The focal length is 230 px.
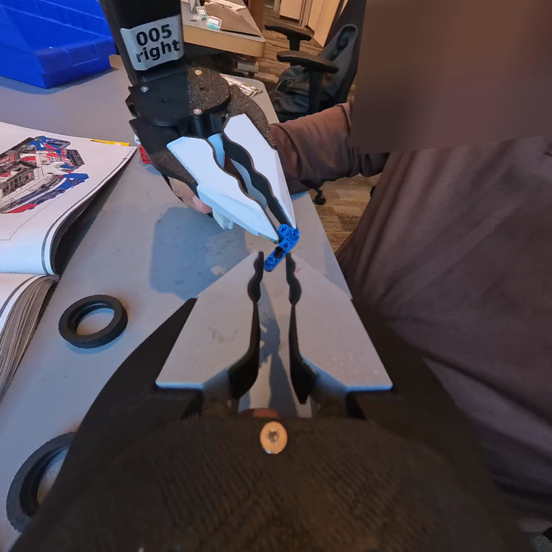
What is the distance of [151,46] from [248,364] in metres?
0.21

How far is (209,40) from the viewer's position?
0.59 metres

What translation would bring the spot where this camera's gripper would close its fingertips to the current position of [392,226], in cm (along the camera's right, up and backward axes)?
(11.5, 3.4, -7.4)

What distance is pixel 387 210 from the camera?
0.25 meters

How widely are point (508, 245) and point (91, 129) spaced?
538 mm

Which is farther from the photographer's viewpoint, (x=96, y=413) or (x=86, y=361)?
(x=86, y=361)

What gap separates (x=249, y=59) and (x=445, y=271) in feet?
2.81

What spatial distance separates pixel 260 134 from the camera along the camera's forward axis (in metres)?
0.17

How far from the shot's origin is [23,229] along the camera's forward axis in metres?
0.20

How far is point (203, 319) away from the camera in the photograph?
85mm

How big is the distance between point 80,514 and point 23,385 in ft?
0.62

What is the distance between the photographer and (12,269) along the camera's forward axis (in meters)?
0.19

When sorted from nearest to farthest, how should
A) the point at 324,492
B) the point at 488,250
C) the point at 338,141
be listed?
the point at 324,492 → the point at 488,250 → the point at 338,141

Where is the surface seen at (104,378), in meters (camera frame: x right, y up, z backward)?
(-0.128, -0.076, -0.173)

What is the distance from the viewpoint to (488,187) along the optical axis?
0.567ft

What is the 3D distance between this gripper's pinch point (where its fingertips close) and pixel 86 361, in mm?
167

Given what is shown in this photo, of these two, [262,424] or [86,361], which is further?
[86,361]

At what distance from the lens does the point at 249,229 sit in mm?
158

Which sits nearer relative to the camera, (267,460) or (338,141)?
(267,460)

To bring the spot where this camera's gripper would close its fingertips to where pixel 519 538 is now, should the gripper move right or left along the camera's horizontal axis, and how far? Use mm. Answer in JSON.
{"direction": "right", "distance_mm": 43}

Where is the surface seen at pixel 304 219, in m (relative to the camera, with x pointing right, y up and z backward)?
(0.041, 0.081, -0.331)

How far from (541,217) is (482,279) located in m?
0.05

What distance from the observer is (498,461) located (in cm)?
16.8

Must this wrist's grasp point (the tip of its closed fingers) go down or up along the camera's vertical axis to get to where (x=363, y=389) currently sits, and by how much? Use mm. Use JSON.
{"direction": "down", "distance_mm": 46}

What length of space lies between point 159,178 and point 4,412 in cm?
28.5

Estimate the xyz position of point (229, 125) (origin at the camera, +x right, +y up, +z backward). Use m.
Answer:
(-0.034, 0.112, -0.172)

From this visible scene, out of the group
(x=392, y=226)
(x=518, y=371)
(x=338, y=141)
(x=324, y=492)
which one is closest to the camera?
(x=324, y=492)
